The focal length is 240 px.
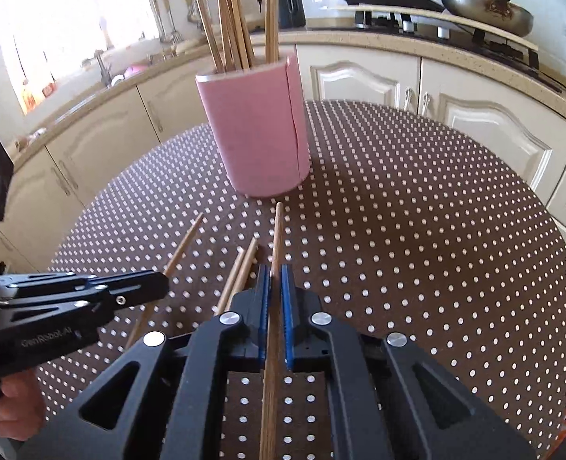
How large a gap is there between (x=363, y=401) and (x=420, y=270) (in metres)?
0.123

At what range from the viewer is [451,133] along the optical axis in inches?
9.52

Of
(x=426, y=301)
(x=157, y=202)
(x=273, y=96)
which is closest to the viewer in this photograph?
(x=426, y=301)

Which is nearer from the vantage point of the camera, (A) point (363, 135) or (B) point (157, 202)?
(B) point (157, 202)

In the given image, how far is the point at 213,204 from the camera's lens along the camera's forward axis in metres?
0.218

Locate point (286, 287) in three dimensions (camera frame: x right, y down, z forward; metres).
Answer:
(0.002, 0.025, 0.105)

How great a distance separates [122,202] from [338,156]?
258 mm

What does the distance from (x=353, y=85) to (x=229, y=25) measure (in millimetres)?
524

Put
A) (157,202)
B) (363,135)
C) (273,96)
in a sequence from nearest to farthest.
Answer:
(273,96) → (157,202) → (363,135)

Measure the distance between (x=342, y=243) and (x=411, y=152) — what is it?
146 millimetres

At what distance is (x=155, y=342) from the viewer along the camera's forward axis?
0.214 ft

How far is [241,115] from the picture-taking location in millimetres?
156

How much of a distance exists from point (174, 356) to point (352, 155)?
23.2 centimetres

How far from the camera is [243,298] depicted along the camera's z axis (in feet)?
0.327

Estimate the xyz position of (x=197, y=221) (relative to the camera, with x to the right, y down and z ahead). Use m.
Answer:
(-0.073, -0.006, 0.200)

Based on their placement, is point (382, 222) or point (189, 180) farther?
point (189, 180)

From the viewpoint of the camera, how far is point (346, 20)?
2.865 feet

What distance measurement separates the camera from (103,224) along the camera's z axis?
0.228 m

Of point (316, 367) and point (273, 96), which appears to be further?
point (273, 96)

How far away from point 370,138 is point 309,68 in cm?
55.4

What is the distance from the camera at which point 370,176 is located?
8.32 inches

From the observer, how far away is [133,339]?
13.6 centimetres

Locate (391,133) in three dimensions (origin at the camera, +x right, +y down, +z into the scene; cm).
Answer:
(13.2, -11.3, 25.6)
